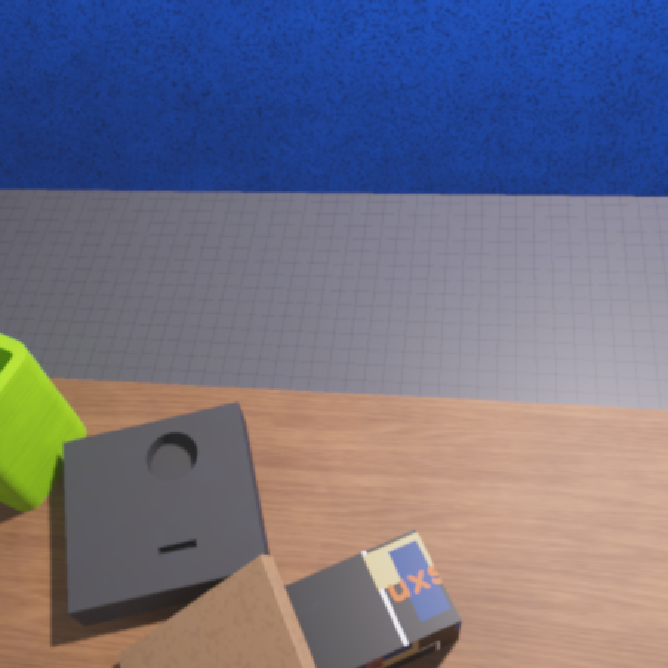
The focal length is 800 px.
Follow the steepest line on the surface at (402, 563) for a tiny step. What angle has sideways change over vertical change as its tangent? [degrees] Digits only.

90

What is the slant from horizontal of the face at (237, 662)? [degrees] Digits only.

29

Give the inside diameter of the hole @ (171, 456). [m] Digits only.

0.029

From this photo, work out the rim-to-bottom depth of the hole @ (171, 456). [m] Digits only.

0.010

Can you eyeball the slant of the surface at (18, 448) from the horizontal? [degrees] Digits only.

90

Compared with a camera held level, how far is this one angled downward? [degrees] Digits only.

55

